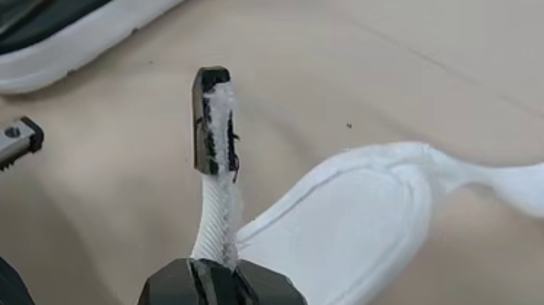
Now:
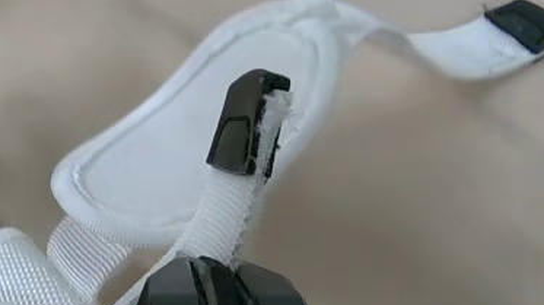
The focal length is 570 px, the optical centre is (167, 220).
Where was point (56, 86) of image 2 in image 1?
[166, 177]
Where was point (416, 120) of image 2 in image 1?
[498, 246]
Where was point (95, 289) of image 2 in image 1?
out of view
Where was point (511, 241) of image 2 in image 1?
out of view
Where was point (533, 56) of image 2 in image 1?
out of view
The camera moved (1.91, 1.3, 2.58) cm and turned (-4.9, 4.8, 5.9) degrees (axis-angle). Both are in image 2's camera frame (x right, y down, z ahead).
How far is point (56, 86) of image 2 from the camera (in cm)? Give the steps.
Same point in image 1: (166, 177)
Lens distortion: small
Corrected for the turn = (166, 177) rotated by (4.9, -4.8, -5.9) degrees = (111, 130)
Parallax in x = 111 - 56 = 55 px
Pixels from centre = 111 - 167 = -56 px
Depth = (focal length * move right - pixels from centre * move ahead) / parallax = (570 * 1.91 - (-56) * 2.58) / 55 = (1088.7 - (-144.48)) / 55 = 1233.18 / 55 = 22.4 cm
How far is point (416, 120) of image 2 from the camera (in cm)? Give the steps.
Same point in image 1: (498, 246)
Lens distortion: small
Corrected for the turn = (498, 246) rotated by (4.9, -4.8, -5.9) degrees = (436, 167)
Parallax in y = 167 - 120 = 47 px
Pixels from centre = 167 - 220 = -53 px
Depth = (focal length * move down - pixels from centre * move ahead) / parallax = (570 * 1.3 - (-53) * 2.58) / 47 = (741 - (-136.74)) / 47 = 877.74 / 47 = 18.7 cm
